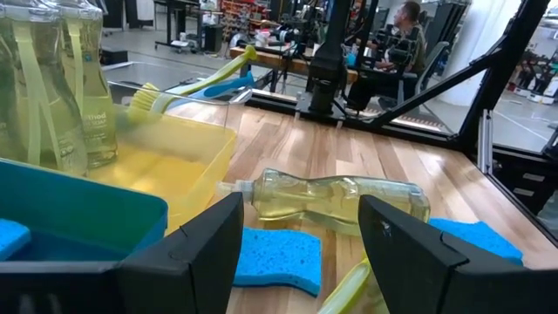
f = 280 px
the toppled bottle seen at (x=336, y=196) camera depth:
35.4 cm.
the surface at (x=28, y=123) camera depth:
29.7 cm.
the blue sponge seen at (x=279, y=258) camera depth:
29.4 cm.
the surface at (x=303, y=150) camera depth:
59.3 cm.
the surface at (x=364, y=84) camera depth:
232.7 cm.
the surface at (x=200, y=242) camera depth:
6.6 cm.
